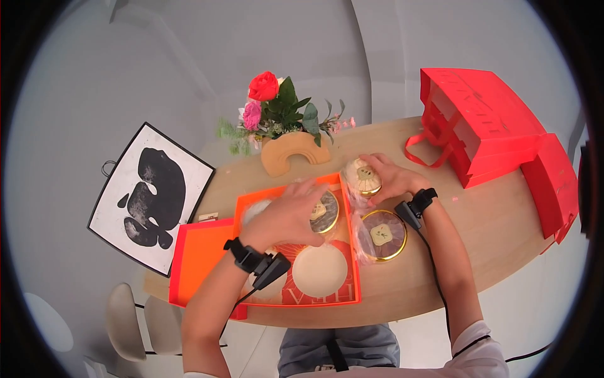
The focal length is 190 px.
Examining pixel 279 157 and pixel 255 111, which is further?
pixel 279 157

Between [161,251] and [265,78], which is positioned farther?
[161,251]

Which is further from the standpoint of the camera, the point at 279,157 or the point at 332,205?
the point at 279,157

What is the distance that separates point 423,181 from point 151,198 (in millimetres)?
842

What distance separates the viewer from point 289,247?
1.410 feet

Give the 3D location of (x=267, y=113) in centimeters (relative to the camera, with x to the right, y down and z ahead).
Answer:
(-8.0, -19.3, 45.7)

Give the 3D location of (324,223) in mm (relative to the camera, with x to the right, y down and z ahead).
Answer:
(53, 70, 405)

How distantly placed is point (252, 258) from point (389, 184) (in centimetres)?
31.6

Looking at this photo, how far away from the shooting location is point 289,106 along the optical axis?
0.398 meters

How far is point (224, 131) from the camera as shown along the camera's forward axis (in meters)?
0.494

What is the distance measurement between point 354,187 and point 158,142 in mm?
738

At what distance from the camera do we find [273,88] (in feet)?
1.018

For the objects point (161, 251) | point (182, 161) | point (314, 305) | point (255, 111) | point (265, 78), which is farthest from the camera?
point (182, 161)

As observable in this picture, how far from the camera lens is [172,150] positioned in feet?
2.104

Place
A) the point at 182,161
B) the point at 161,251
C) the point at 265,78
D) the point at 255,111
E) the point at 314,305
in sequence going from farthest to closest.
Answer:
the point at 182,161, the point at 161,251, the point at 255,111, the point at 314,305, the point at 265,78

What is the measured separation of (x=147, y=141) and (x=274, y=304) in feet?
2.398

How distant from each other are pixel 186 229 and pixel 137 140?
1.366 ft

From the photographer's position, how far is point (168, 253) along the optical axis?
569 millimetres

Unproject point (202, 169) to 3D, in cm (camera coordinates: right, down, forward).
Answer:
(-39.3, -8.2, 71.1)

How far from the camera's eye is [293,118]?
434mm

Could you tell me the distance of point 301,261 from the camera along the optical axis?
396 millimetres

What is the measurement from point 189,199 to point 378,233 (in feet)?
2.194

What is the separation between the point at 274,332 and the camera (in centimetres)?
102.7
